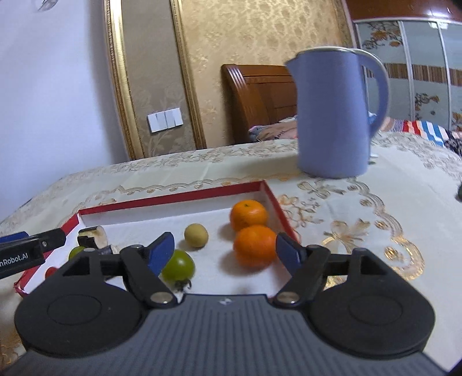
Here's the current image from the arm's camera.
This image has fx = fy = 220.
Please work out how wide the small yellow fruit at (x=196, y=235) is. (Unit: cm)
around 2.7 centimeters
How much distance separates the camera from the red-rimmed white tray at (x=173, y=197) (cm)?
around 30.4 centimeters
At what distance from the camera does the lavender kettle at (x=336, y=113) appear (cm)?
around 31.1 centimeters
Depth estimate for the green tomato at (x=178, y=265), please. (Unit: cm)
around 17.8 centimeters
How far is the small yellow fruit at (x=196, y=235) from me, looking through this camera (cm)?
around 23.0 centimeters
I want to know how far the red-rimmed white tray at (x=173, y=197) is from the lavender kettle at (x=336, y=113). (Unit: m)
around 0.294 meters
